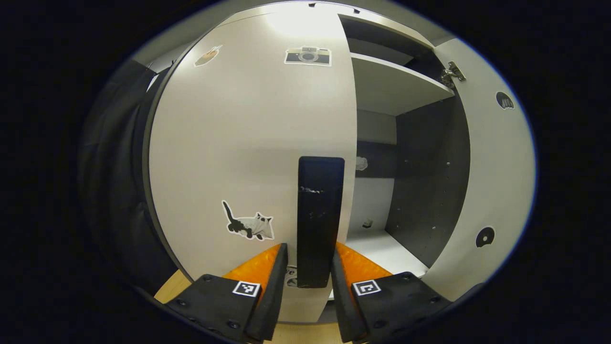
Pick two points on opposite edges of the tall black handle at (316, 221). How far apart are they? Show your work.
Actual size ≈ 2.9 cm
Edges: (297, 221), (339, 223)
Size in pixels = √((339 − 297)² + (223 − 221)²) = 42 px
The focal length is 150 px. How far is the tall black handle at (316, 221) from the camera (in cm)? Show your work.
Depth = focal length × actual size / size in pixels = 150 × 2.9 / 42 = 10.4 cm
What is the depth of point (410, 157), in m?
0.34
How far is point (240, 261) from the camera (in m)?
0.14
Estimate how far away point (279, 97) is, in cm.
12.0
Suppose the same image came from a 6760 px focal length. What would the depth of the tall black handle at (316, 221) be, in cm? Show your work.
Depth = focal length × actual size / size in pixels = 6760 × 2.9 / 42 = 466.8 cm
